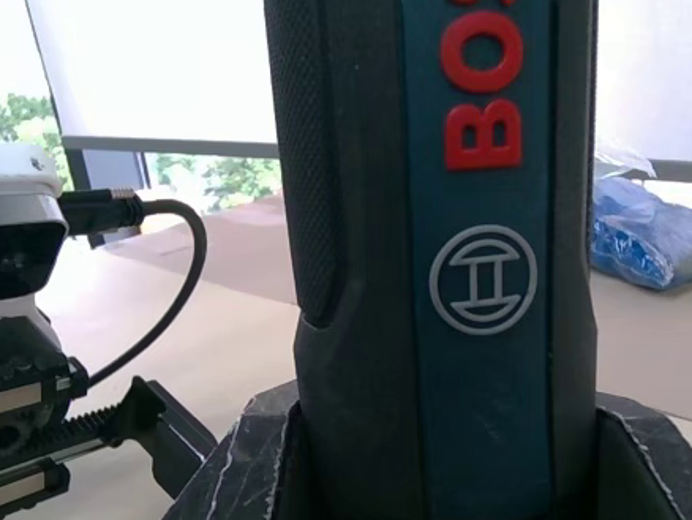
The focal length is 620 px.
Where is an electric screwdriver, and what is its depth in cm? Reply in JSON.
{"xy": [433, 75], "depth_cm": 6.0}
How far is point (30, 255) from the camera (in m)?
0.179
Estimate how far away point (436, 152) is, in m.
0.062
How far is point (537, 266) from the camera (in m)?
0.066
